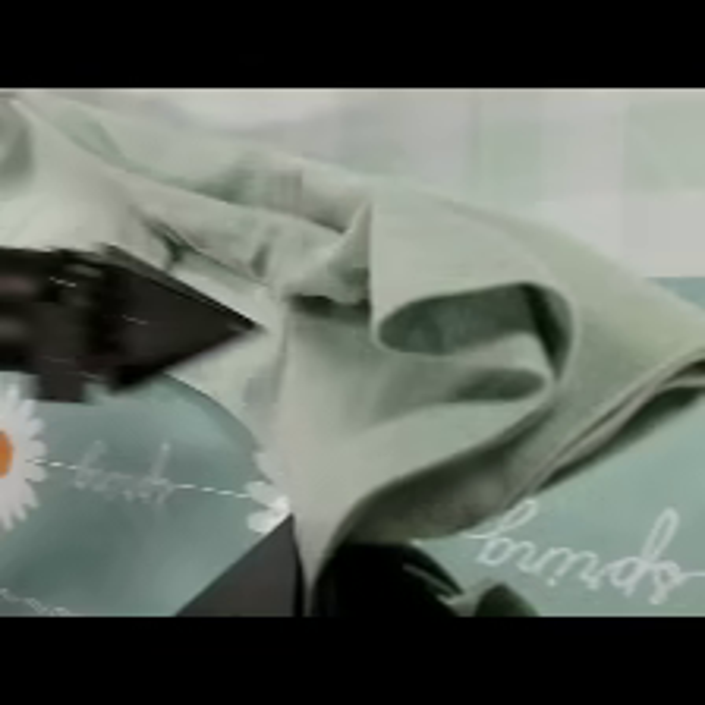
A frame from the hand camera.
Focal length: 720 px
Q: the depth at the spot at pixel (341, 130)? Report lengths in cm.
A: 43.0 cm.
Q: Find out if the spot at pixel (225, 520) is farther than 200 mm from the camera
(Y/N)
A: Y.
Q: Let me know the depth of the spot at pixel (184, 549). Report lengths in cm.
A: 49.1 cm.
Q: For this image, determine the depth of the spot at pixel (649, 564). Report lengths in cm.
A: 33.9 cm.
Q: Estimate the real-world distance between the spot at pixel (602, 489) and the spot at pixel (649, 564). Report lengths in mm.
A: 40 mm.
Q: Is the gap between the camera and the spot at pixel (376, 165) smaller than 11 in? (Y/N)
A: N.
